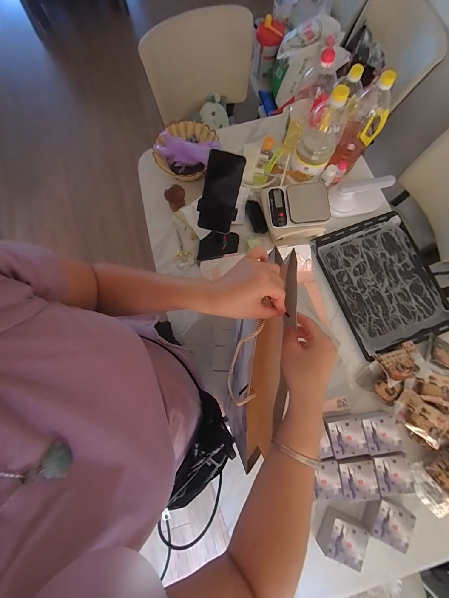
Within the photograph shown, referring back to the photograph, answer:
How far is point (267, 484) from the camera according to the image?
32.0 cm

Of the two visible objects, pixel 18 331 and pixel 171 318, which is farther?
pixel 171 318

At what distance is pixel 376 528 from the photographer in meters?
0.601

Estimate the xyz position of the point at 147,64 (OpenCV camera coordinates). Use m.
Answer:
(-0.280, -0.853, 0.907)

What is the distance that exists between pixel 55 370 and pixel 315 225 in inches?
28.71

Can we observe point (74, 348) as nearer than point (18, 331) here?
No

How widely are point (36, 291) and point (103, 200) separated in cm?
178.8

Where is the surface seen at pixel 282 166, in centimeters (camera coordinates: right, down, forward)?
(17.9, -41.0, 78.7)

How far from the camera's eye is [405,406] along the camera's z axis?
0.667m

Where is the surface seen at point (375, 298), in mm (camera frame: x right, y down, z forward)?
(445, -3, 767)

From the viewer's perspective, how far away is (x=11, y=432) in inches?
7.03

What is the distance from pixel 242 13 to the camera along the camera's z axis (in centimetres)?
86.7

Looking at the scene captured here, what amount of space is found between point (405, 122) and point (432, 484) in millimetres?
1301

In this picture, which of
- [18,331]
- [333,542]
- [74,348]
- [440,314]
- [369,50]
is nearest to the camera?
[18,331]

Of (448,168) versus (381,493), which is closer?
(381,493)

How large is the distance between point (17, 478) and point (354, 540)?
2.446 ft

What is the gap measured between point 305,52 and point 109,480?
4.659ft

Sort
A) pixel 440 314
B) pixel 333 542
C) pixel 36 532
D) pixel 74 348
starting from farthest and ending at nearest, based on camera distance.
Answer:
pixel 440 314, pixel 333 542, pixel 74 348, pixel 36 532

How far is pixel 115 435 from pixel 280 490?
0.205 metres

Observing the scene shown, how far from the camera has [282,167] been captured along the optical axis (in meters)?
0.788

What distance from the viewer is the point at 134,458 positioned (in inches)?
9.80

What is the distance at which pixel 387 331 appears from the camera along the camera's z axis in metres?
0.744

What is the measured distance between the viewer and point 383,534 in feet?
1.967
